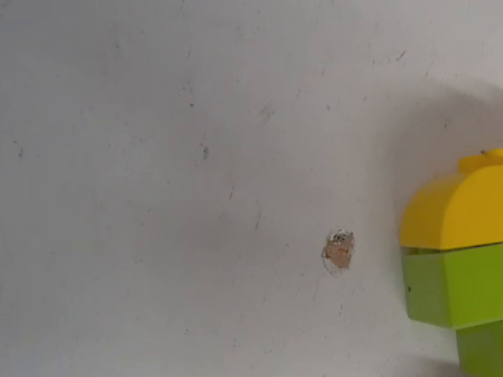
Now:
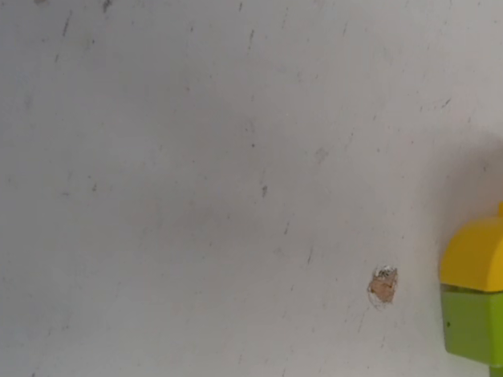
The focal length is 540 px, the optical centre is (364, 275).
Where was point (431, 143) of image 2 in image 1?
[386, 100]
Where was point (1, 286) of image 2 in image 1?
out of view
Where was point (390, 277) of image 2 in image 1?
[346, 241]
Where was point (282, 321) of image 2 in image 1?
[231, 290]
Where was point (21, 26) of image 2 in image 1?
out of view
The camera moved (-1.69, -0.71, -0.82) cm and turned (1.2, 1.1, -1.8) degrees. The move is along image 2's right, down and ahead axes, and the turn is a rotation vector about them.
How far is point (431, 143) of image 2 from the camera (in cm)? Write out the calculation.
In image 1: (386, 100)
Lens distortion: small, but non-square pixels can throw off triangulation
Depth by eye ≈ 18.1 cm
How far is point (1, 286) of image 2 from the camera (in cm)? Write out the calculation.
In image 1: out of view, so can't triangulate
Depth by eye ≈ 13.9 cm
